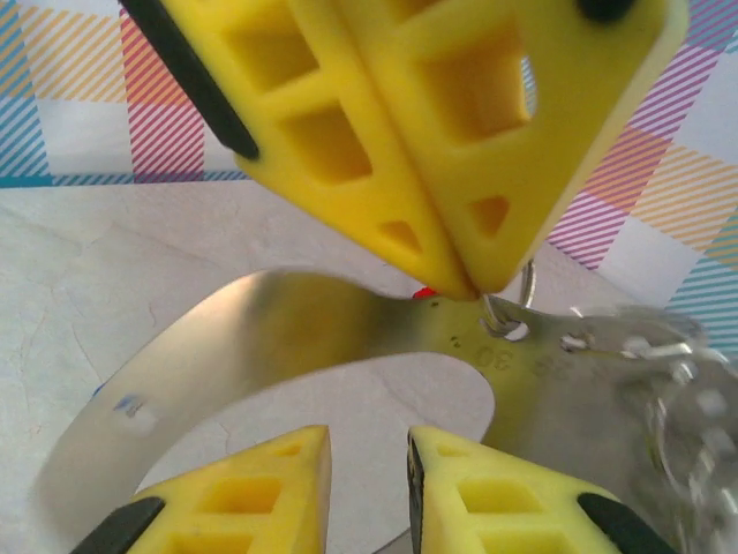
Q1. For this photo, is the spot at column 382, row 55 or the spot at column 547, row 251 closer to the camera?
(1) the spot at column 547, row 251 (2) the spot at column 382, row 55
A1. 2

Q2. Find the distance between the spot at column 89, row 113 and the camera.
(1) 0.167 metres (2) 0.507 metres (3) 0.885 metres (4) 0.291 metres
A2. 2

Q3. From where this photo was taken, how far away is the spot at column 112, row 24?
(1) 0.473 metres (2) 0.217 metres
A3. 1

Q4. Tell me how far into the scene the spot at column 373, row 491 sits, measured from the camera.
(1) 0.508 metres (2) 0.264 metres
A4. 2

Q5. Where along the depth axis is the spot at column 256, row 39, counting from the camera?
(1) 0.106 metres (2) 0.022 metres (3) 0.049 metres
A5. 3

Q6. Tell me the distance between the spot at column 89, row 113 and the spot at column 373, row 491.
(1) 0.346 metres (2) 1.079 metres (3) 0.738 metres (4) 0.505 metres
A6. 4

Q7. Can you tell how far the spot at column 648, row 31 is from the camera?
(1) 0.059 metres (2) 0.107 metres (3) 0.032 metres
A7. 3

